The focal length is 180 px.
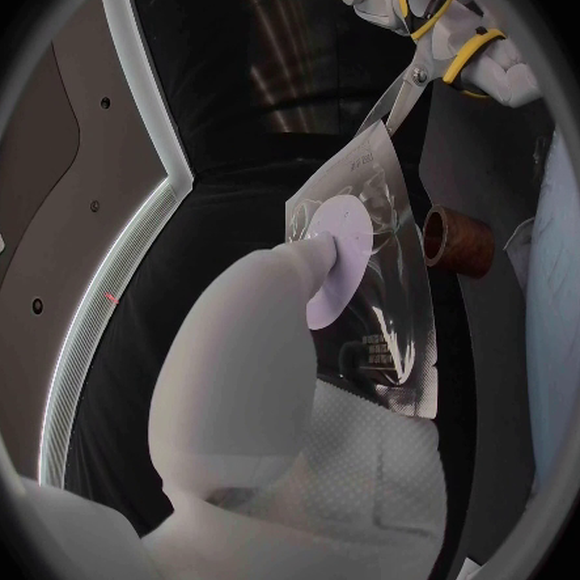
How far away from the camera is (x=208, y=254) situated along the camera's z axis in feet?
3.054

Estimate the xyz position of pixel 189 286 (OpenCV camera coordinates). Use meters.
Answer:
(-0.534, -0.017, 0.856)

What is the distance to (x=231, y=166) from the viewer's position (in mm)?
1227

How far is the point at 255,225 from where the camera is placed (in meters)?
0.945

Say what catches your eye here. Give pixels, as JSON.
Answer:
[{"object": "cylinder", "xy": [458, 237]}, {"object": "scissors", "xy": [418, 73]}]

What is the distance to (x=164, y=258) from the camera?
102.3 centimetres

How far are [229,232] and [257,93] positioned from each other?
2.344 ft

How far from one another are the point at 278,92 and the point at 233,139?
1.434ft

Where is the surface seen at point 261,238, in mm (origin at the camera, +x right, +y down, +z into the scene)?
(-147, -209, 888)

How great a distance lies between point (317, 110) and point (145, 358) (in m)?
1.406

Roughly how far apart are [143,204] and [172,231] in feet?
0.972

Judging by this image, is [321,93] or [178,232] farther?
[178,232]

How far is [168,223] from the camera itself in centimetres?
123.1

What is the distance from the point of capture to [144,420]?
1.839ft

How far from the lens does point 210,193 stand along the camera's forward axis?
126.0cm

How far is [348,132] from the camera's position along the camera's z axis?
832mm
